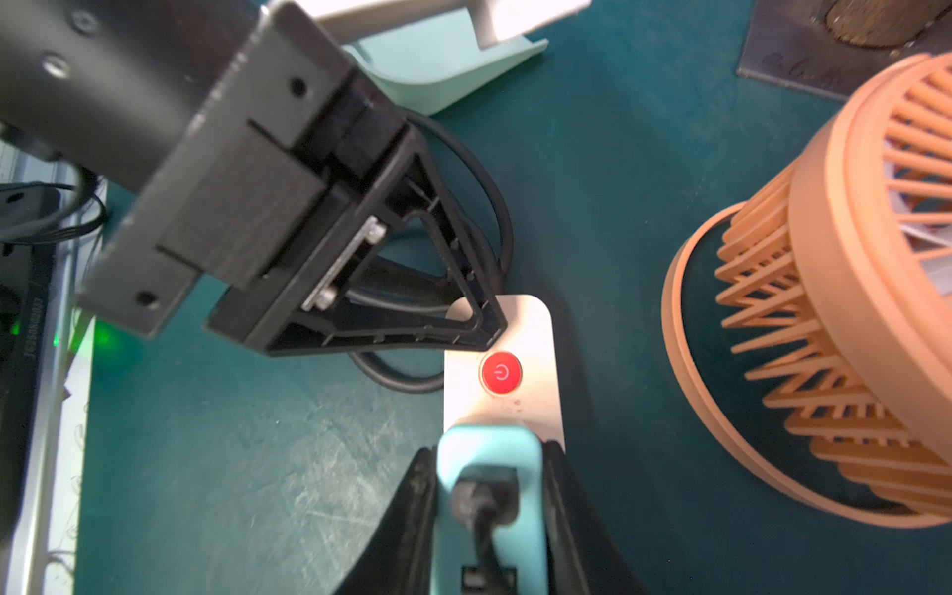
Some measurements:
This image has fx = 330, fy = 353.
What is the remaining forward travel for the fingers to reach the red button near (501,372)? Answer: around 46 millimetres
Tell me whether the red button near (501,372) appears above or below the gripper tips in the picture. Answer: above
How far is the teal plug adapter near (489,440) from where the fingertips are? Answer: around 18 millimetres
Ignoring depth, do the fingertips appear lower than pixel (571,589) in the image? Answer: no
